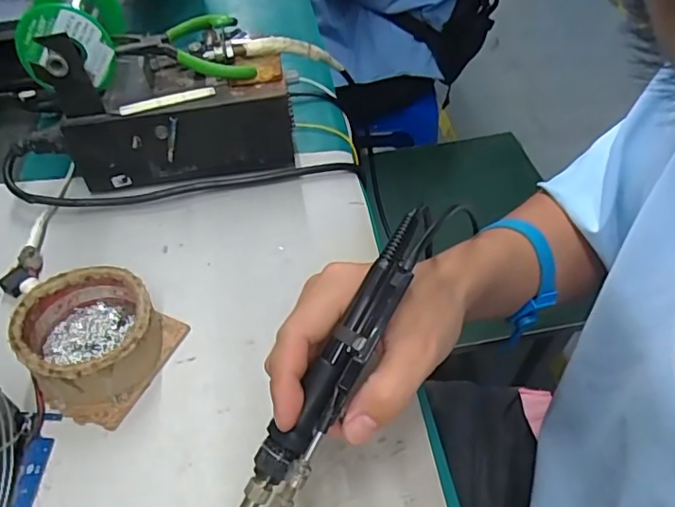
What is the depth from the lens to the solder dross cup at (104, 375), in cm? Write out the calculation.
Edges: (140, 278), (45, 405)
Actual span parallel to the image plane ≈ 10.3 cm
Span in the image = √((140 - 45)² + (405 - 278)²) = 159 px
Focal length ≈ 540 px
Depth = focal length × actual span / span in the image = 540 × 10.3 / 159 = 35.0 cm
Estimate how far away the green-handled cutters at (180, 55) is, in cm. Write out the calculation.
Edges: (115, 47), (257, 71)
Actual span parallel to the image plane ≈ 11.7 cm
Span in the image = √((257 - 115)² + (71 - 47)²) = 144 px
Depth = focal length × actual span / span in the image = 540 × 11.7 / 144 = 43.9 cm
